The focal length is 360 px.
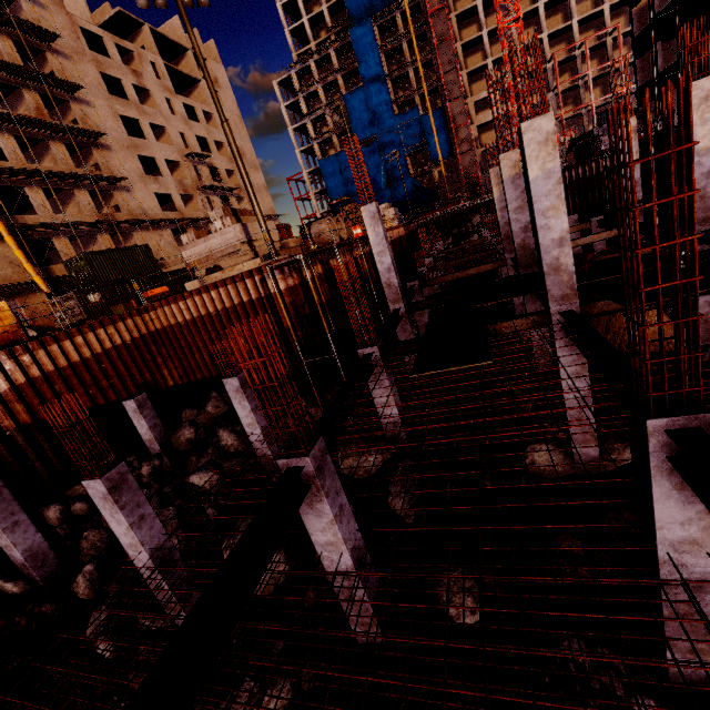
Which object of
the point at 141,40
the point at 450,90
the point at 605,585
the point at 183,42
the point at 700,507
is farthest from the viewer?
the point at 450,90

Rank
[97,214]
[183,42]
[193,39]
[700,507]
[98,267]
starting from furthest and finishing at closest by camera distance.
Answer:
[183,42]
[97,214]
[98,267]
[193,39]
[700,507]

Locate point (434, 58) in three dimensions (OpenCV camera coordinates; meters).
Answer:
(12.78, -47.81, 57.19)

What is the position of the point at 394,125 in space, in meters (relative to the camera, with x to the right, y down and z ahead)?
(6.89, -40.07, 62.09)

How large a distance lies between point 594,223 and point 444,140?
165 ft

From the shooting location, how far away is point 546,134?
725cm

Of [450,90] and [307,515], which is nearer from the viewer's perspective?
[307,515]

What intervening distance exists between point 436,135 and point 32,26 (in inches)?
2059

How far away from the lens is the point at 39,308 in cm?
2733

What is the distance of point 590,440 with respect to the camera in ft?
30.7

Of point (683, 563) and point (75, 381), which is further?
point (75, 381)

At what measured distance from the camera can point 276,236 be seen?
70.9 feet

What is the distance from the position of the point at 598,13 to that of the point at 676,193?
7730 cm

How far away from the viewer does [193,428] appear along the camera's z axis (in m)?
14.7

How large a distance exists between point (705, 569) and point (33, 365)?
1839 centimetres

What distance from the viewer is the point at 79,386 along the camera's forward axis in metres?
14.2

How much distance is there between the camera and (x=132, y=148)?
38.3 m

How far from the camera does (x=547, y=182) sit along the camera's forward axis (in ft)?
24.7

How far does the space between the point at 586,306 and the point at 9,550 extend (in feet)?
54.3

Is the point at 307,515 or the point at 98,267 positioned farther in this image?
the point at 98,267

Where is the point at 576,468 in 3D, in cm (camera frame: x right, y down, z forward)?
(609, 313, 977)

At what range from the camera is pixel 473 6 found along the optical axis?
5534cm

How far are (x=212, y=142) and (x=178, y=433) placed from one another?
51752 mm
